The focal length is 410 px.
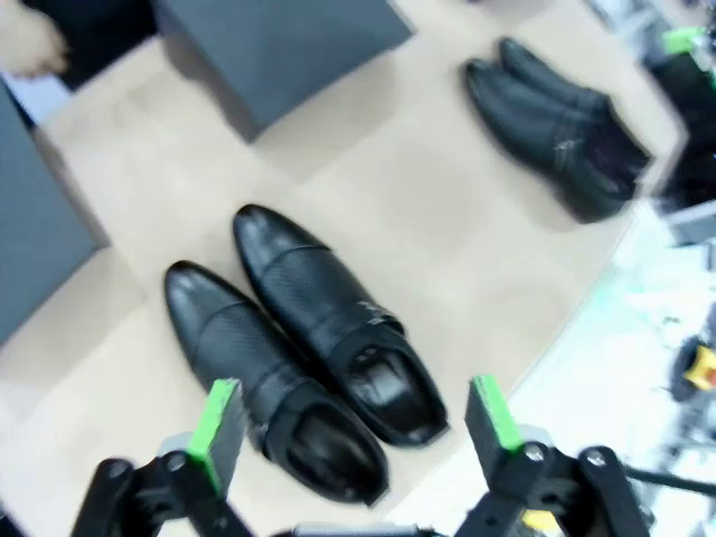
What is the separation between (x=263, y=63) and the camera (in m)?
0.34

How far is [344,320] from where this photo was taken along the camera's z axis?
310 mm

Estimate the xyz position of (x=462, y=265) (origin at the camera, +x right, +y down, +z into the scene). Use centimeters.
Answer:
(11.5, -1.0, 43.4)

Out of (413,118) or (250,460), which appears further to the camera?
(413,118)

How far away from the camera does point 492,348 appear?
16.86 inches

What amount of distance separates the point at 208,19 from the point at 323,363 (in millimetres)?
327

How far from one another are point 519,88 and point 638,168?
0.18 metres

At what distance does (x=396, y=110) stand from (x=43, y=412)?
511mm

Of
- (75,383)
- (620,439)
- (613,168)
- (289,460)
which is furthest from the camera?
(620,439)

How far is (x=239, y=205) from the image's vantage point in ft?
1.27

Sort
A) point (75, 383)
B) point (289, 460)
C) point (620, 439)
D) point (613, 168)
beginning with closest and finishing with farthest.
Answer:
1. point (289, 460)
2. point (75, 383)
3. point (613, 168)
4. point (620, 439)

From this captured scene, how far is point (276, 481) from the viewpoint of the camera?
14.03 inches

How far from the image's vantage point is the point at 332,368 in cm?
29.4

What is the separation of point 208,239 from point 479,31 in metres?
0.47

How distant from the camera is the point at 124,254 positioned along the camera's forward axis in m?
0.35

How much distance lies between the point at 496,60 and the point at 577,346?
0.48 metres

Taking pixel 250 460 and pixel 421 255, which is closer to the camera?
pixel 250 460

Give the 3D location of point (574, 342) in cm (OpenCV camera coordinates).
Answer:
(37.1, 11.6, 62.0)

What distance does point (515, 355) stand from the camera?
43.3 cm

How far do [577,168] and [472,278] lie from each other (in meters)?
0.18

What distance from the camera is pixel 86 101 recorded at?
0.36 meters

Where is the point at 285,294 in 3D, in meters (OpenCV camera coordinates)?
(-0.060, 0.017, 0.334)

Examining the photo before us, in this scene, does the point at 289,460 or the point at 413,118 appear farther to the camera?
the point at 413,118
